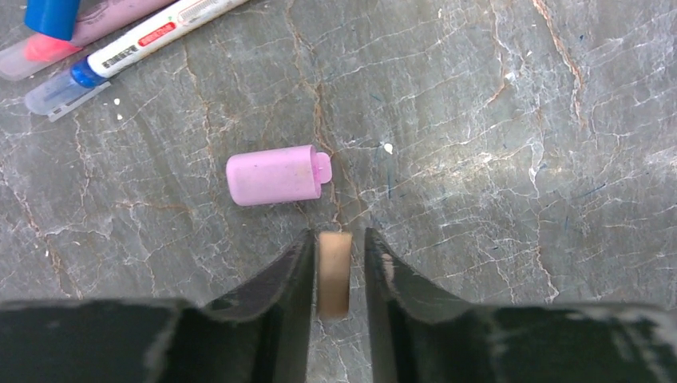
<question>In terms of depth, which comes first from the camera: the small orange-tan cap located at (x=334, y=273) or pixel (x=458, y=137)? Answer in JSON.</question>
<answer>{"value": "small orange-tan cap located at (x=334, y=273)"}</answer>
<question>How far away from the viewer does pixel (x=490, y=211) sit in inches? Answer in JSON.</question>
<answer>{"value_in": 6.2}</answer>
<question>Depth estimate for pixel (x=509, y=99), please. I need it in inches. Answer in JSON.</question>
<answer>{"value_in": 5.7}</answer>
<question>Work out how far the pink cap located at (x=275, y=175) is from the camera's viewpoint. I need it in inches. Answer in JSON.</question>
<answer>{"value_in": 5.8}</answer>
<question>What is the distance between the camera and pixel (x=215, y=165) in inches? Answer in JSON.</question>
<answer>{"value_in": 6.6}</answer>
